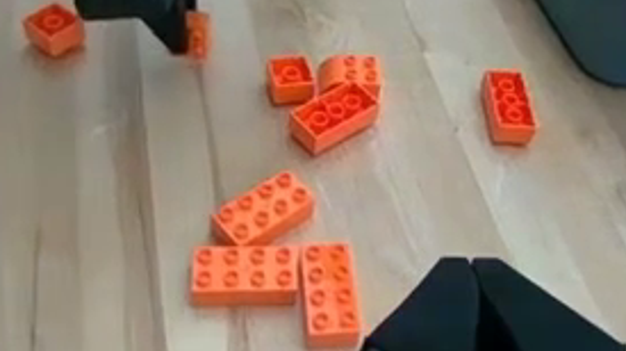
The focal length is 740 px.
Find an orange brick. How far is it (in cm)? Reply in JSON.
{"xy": [274, 206], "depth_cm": 49.0}
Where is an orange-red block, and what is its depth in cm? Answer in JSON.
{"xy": [506, 96], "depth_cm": 60.0}
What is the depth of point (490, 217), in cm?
54.1
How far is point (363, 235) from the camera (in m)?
0.510
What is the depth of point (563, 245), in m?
0.538
